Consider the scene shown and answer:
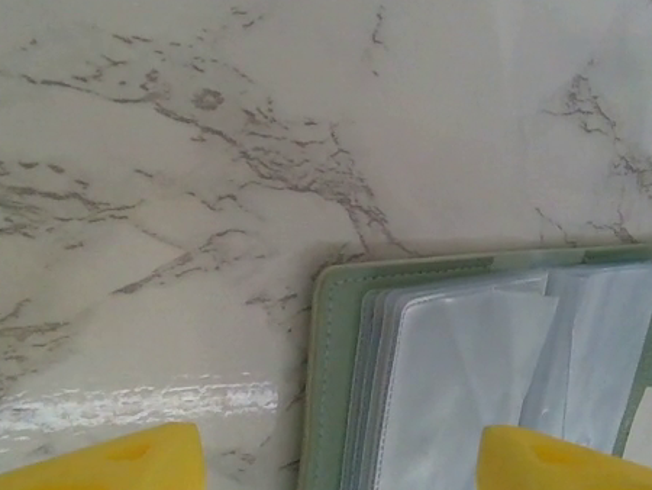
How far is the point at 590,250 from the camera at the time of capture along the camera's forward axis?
0.607ft

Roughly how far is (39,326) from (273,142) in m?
0.058

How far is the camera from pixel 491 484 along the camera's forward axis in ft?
0.278

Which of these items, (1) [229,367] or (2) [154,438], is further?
(1) [229,367]

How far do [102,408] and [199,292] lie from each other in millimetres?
31

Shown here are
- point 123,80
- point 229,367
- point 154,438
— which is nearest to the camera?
point 154,438

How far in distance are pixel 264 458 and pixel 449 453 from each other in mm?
52

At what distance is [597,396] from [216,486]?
137 mm

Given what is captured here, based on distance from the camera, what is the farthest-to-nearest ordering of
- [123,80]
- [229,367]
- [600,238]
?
1. [600,238]
2. [229,367]
3. [123,80]

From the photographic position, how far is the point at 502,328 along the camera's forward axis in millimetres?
153

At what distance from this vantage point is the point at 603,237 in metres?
0.192

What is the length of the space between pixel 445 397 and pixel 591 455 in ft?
0.241

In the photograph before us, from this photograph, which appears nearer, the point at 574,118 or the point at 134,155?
the point at 134,155

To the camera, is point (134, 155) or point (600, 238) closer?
point (134, 155)

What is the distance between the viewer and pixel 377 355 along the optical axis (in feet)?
0.438

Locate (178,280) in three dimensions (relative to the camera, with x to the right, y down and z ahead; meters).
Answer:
(-0.030, 0.007, 0.117)

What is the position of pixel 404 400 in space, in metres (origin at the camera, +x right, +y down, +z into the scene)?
(0.020, 0.039, 0.139)

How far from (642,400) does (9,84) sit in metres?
0.257

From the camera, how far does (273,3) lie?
11.3 centimetres

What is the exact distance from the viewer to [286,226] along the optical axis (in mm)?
127

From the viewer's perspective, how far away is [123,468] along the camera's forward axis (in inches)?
2.88

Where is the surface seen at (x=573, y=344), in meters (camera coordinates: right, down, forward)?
(0.079, 0.032, 0.177)

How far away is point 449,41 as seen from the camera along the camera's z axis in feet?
0.451
